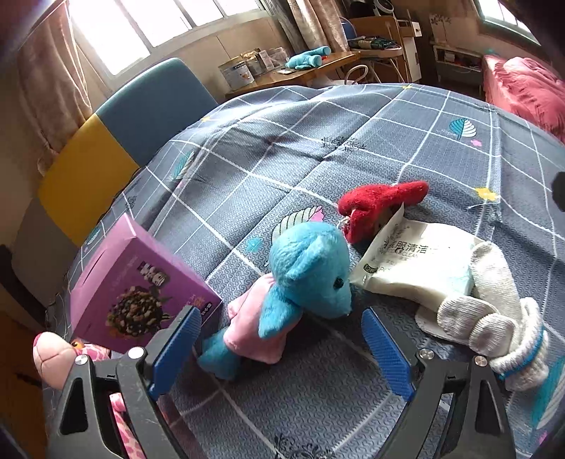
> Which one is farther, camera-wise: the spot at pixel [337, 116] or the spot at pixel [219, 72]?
That would be the spot at pixel [219, 72].
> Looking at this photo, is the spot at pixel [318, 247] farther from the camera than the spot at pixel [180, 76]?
No
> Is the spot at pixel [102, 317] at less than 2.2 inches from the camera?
No
